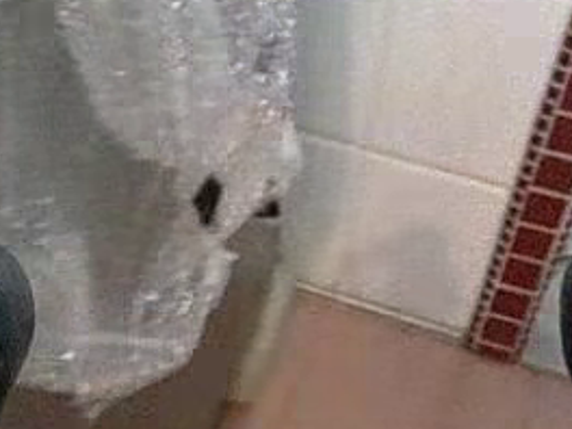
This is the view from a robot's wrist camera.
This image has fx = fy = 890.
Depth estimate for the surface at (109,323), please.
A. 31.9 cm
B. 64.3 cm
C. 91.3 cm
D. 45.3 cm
D. 45.3 cm
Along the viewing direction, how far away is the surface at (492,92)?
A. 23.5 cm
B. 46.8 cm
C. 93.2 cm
C. 93.2 cm
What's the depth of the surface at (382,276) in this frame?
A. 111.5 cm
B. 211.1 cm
A. 111.5 cm
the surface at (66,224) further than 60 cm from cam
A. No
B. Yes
A. No
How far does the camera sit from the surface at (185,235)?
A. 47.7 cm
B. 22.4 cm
A. 47.7 cm
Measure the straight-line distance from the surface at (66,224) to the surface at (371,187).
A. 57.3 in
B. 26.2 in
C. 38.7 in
B. 26.2 in
